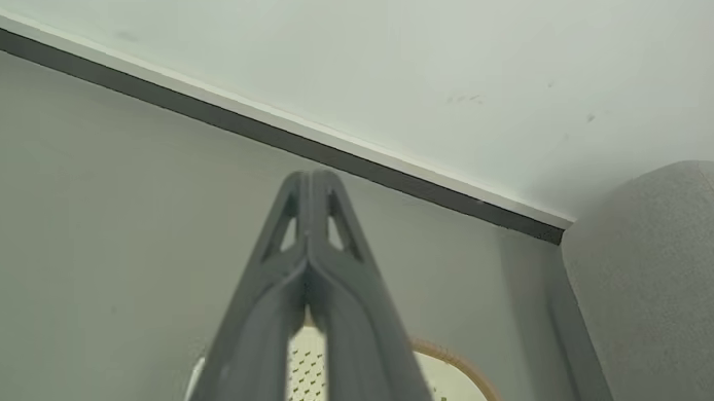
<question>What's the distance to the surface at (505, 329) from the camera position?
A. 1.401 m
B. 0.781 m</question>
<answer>B. 0.781 m</answer>
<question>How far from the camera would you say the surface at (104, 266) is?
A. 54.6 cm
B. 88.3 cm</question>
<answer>A. 54.6 cm</answer>
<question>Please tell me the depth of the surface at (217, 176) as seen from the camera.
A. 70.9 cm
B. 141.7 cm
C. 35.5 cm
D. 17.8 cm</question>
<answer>A. 70.9 cm</answer>
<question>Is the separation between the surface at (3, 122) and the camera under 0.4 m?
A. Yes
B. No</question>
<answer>B. No</answer>
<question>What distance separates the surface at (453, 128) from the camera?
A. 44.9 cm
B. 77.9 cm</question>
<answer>B. 77.9 cm</answer>
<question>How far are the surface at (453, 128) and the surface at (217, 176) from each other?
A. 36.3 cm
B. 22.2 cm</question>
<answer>A. 36.3 cm</answer>
